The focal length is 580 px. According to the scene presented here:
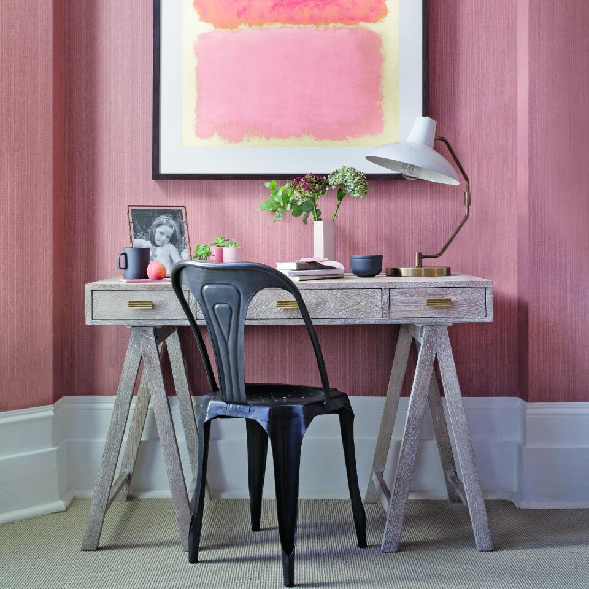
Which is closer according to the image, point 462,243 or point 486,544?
point 486,544

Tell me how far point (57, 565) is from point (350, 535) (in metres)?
0.92

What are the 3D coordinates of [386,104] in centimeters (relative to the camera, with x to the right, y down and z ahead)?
(36, -74, 225)

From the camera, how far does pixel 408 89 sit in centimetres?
224

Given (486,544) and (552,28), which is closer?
(486,544)

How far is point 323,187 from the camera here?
209 centimetres

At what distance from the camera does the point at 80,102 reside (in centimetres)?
228

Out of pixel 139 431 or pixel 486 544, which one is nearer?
pixel 486 544

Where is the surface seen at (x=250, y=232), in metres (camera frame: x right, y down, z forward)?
(-0.18, -0.25, 2.30)

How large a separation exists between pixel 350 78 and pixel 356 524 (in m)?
1.61

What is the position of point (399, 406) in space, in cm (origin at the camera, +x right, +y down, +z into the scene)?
(42, 45, 232)

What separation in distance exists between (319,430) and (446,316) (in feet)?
2.54

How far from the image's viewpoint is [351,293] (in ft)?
5.91

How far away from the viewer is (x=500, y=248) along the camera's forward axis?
229 centimetres

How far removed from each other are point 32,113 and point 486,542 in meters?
2.15

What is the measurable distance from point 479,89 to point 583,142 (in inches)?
17.2

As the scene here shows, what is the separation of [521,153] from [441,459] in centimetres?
120

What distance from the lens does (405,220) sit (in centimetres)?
230

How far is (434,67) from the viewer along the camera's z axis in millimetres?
2268

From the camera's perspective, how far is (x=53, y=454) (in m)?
2.16

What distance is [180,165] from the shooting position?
226cm
